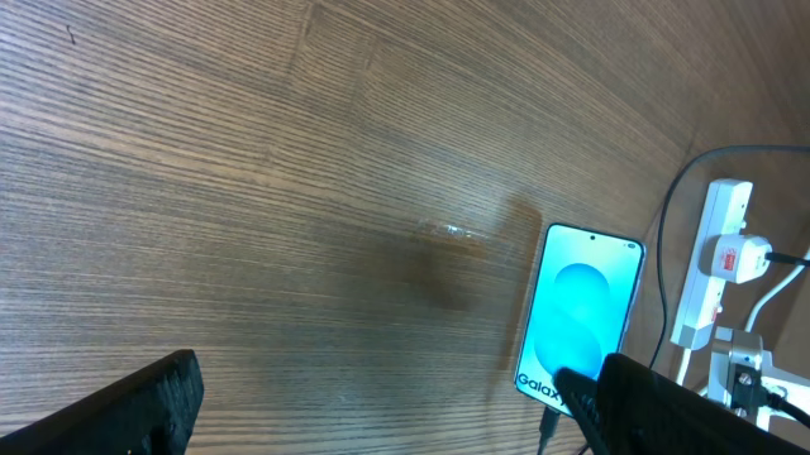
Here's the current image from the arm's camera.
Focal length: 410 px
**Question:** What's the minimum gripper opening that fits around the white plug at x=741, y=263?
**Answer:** Looks like 2.3 in.

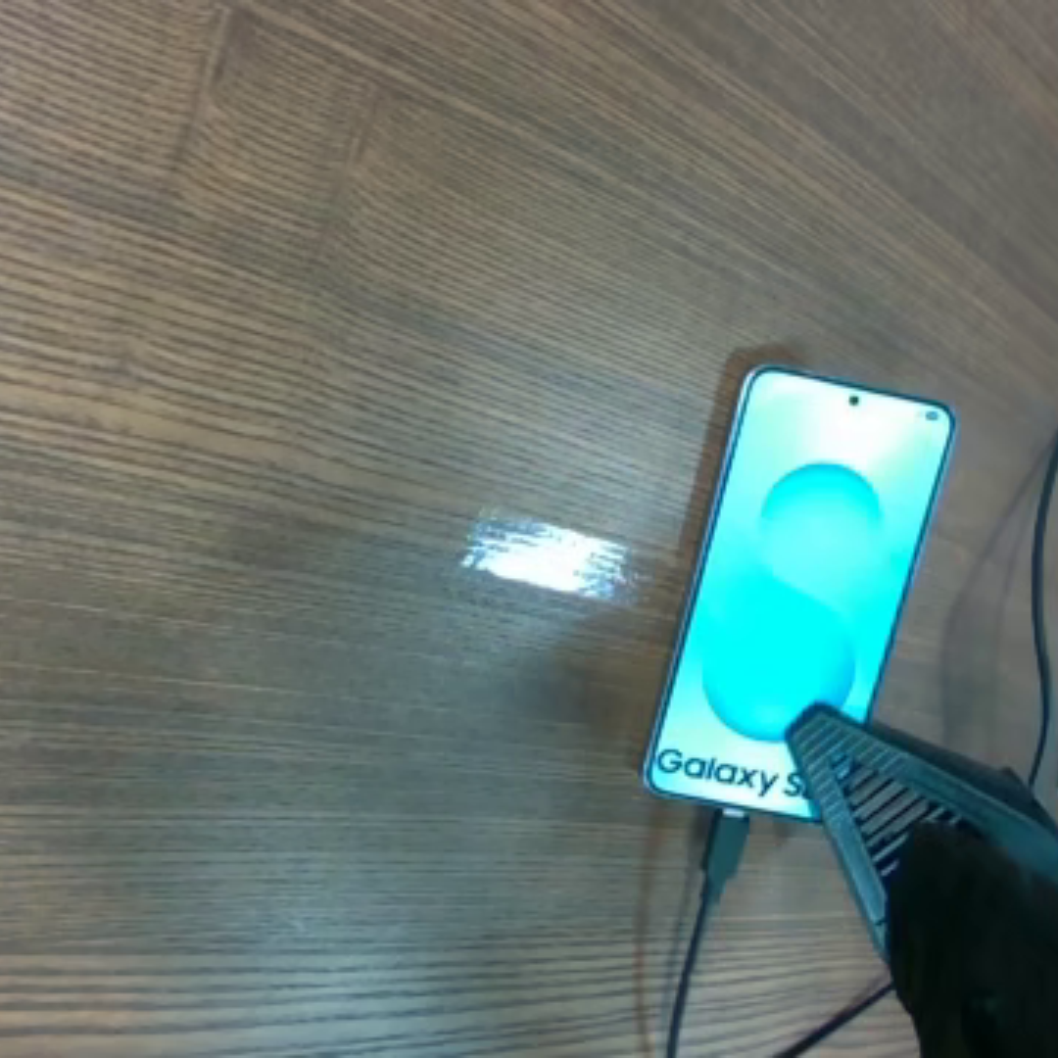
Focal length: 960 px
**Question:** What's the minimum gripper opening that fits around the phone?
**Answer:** Looks like 2.7 in.

